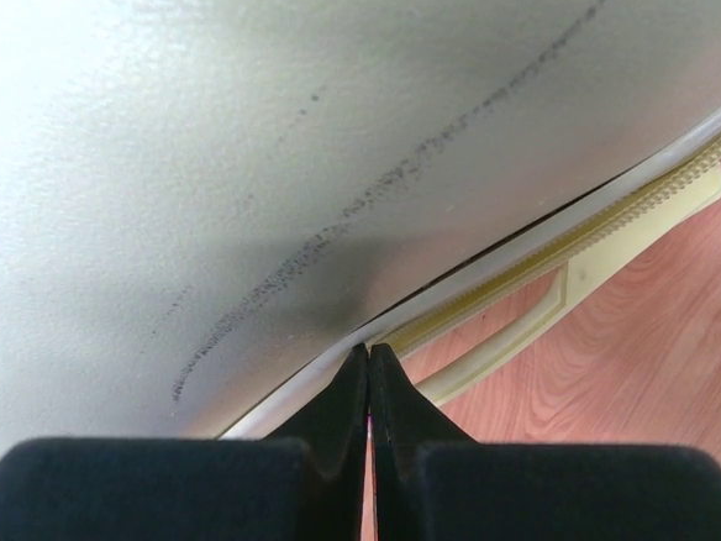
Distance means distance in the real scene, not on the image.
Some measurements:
- Could you work out the distance between the spot at <616, 395> and the spot at <654, 260>? Tell me briefly.
- Just about 6.4 centimeters.
- For this image, is the camera closer to the spot at <616, 395> or not, when compared with the spot at <308, 432>? Write 1 for yes and 0 for no.
- 0
- Tell me the distance from the camera to the spot at <693, 242>. Tell me briefly.
- Roughly 21.1 centimeters.
- Is the spot at <709, 263> nearer the camera than the spot at <572, 345>, or is it the reverse? Tell me briefly.
- The spot at <709, 263> is closest.
- Does the spot at <654, 260> sit beyond the 10 centimeters mark from the camera? Write 1 for yes and 0 for no.
- 1
